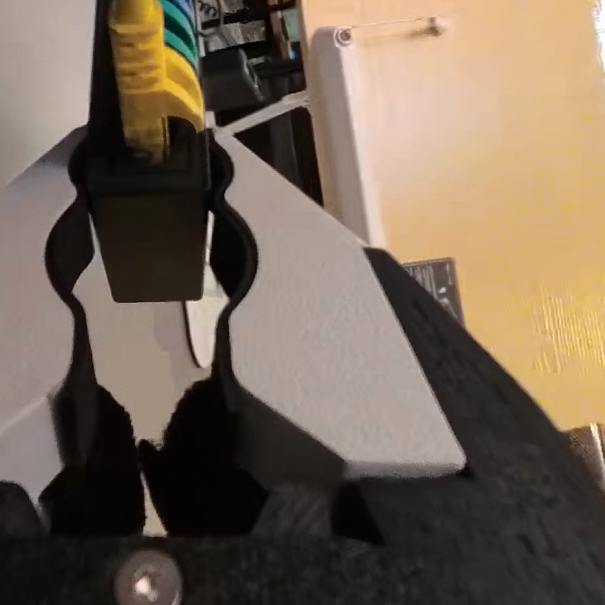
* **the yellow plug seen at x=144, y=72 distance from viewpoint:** 8.5 centimeters
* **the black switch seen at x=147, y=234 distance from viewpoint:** 11.3 centimeters
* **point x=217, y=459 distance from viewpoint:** 13.8 centimeters
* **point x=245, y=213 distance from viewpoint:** 10.2 centimeters
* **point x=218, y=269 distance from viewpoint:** 11.2 centimeters
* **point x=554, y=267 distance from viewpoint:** 44.9 centimeters
